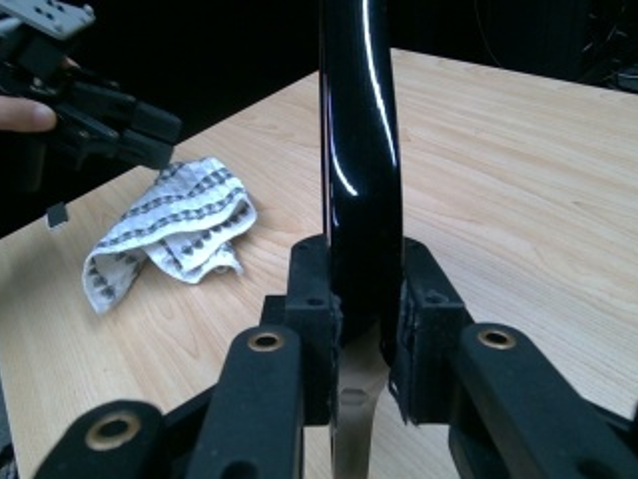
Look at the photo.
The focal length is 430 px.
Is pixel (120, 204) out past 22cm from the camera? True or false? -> true
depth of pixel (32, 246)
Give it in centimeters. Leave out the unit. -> 45.4
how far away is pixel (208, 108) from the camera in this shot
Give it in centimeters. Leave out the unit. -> 103.4
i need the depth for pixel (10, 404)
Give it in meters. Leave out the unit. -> 0.309
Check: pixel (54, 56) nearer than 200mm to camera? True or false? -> false
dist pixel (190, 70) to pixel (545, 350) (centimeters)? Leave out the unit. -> 94.8
